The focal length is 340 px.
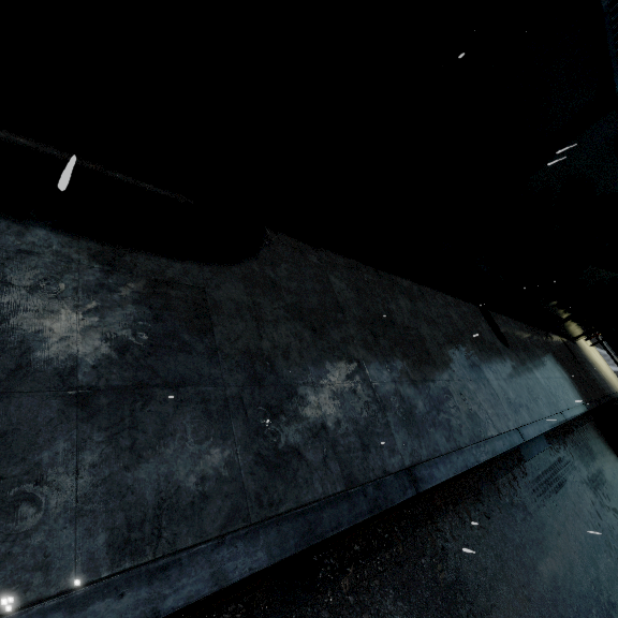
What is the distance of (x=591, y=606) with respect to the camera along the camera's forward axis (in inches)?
245

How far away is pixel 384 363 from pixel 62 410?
447 cm

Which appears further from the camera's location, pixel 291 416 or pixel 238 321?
pixel 238 321

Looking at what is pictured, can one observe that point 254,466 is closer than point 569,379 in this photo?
Yes

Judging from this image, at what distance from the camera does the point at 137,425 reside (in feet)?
9.08

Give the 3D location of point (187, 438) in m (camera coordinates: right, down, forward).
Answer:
(-1.04, 1.11, 2.96)

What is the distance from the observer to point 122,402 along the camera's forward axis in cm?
279

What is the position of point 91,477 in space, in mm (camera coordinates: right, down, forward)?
(-1498, 1169, 2392)

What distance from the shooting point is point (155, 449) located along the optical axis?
2749 mm

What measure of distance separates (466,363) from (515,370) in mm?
3692

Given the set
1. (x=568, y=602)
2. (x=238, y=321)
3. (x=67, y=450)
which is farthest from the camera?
(x=568, y=602)

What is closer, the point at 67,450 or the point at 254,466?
the point at 67,450

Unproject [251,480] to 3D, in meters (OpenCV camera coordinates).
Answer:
(-0.52, 1.56, 3.11)

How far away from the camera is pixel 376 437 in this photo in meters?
4.55

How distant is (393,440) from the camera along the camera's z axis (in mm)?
4747

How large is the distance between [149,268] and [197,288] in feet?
1.77

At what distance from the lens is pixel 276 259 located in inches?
212

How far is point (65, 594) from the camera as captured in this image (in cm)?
199

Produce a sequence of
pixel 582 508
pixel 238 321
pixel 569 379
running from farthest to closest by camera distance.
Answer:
1. pixel 569 379
2. pixel 582 508
3. pixel 238 321

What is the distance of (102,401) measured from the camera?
2705 mm

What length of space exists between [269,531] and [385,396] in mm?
2821

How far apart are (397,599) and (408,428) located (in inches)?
81.6

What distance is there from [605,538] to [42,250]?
1308cm
